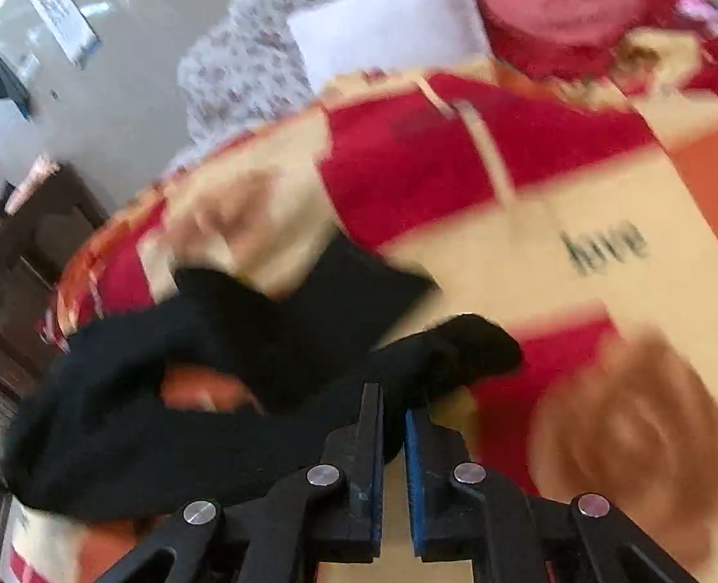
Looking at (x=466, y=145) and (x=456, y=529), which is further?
(x=466, y=145)

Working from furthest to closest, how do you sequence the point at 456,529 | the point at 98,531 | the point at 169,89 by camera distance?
the point at 169,89 → the point at 98,531 → the point at 456,529

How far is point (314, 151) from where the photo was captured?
17.54 inches

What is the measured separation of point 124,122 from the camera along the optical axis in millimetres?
1294

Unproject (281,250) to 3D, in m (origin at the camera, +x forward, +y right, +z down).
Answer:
(0.347, -0.069, -0.036)

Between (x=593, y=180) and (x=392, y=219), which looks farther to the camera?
(x=392, y=219)

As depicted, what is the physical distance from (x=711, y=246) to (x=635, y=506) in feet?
0.545

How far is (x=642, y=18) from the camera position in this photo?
0.453 meters

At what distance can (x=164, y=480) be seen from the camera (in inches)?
9.15

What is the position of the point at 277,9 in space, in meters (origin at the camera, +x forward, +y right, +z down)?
(0.771, -0.208, -0.679)

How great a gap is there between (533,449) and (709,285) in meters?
0.145

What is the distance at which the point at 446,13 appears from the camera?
2.059 ft

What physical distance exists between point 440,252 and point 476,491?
22.7 centimetres

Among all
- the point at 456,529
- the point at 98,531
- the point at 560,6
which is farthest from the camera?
the point at 560,6

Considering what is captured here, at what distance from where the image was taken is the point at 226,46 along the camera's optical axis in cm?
84.9

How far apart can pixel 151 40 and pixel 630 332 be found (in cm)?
154.1

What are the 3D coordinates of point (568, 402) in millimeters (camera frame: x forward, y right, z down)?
(179, 107, 57)

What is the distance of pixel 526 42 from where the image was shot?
615 mm

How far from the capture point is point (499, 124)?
269mm

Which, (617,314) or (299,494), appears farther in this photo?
(617,314)

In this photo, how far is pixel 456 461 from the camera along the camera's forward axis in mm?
84

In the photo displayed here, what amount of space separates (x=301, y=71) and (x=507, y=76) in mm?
541

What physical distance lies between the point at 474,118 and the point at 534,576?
30.0 cm
